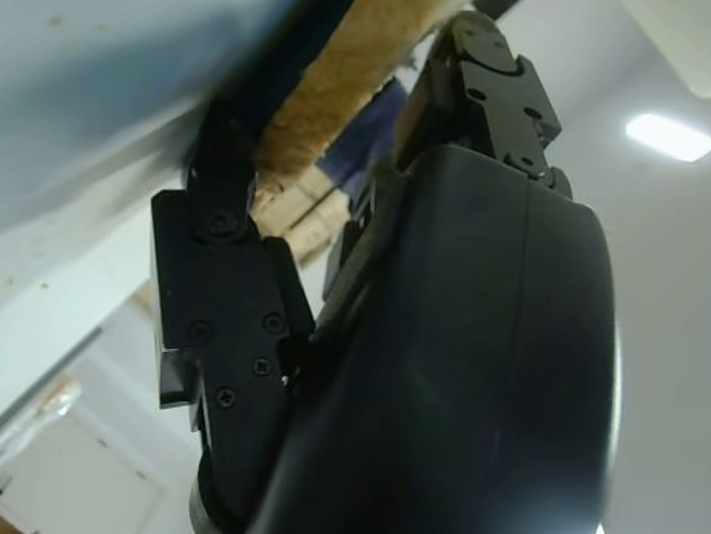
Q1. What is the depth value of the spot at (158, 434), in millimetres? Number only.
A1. 3991

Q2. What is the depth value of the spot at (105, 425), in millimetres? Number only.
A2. 3986

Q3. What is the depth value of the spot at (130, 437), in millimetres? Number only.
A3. 4017

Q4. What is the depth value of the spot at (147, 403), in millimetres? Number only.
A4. 3925

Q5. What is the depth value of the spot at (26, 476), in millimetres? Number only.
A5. 3224

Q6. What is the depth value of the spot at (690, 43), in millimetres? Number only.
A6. 260

